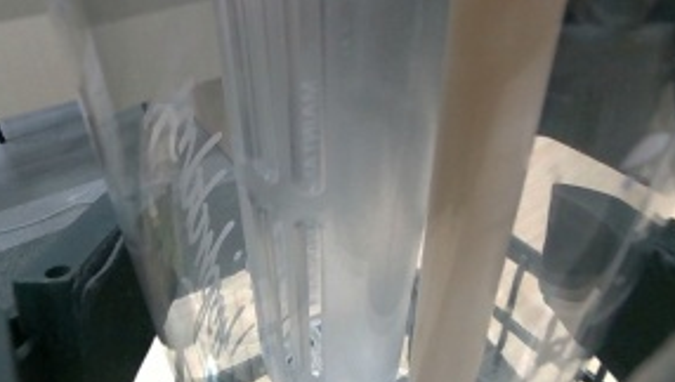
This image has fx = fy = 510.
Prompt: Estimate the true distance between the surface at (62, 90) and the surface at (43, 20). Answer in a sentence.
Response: Between the surface at (62, 90) and the surface at (43, 20), the distance is 0.20 m.

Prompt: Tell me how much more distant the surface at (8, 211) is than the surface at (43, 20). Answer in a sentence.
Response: Depth-wise, the surface at (8, 211) exceeds the surface at (43, 20) by 0.20 m.

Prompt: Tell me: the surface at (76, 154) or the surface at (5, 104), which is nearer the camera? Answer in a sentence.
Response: Of the surface at (76, 154) and the surface at (5, 104), nearest the camera position is the surface at (5, 104).

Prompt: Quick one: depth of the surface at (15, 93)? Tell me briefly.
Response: The depth of the surface at (15, 93) is 1.31 m.

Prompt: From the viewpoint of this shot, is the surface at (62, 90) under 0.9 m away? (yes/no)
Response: No

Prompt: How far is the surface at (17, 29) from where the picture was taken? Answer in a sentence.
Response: Judging by eye, the surface at (17, 29) is 1.24 m from the camera.

